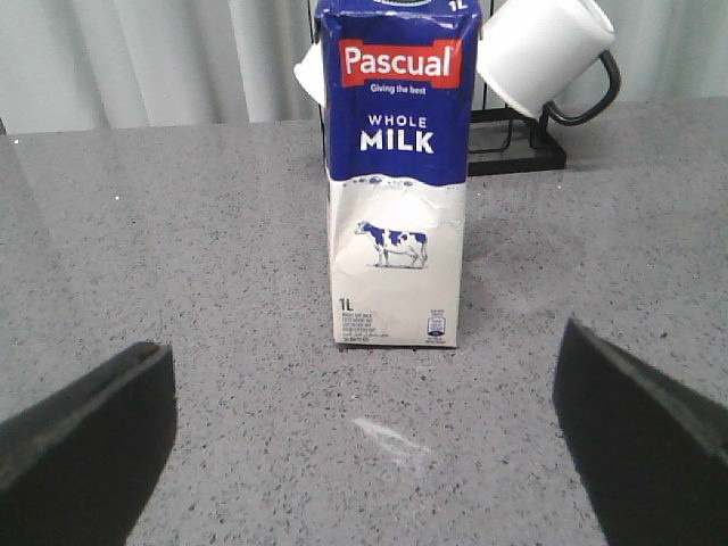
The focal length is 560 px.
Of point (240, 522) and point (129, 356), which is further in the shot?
point (240, 522)

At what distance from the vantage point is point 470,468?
27.0cm

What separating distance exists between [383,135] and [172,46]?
1.503 ft

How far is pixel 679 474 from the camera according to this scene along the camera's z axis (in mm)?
70

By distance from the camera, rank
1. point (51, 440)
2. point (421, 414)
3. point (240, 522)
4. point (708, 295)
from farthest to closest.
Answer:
point (708, 295) → point (421, 414) → point (240, 522) → point (51, 440)

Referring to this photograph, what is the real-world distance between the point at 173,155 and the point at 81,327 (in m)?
0.273

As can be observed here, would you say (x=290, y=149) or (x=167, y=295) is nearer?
(x=167, y=295)

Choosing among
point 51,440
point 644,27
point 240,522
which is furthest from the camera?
point 644,27

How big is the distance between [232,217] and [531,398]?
0.294m

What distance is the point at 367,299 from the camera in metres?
0.316

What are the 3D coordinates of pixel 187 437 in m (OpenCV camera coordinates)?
(-0.093, 0.099, 0.294)

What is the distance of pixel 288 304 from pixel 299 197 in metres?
0.152

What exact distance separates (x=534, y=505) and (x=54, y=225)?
0.438 m

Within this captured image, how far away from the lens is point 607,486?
3.34 inches

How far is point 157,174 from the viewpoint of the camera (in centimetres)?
56.3

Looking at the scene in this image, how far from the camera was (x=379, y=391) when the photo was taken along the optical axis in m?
0.312

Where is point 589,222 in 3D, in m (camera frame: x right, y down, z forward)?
(0.178, -0.020, 0.445)

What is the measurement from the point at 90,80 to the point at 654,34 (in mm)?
657

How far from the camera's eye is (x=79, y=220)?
494 mm

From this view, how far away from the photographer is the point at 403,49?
0.246 metres

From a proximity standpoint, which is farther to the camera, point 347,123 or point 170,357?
point 347,123

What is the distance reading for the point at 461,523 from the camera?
247mm

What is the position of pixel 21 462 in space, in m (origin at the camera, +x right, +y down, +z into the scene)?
(-0.038, 0.024, 0.062)
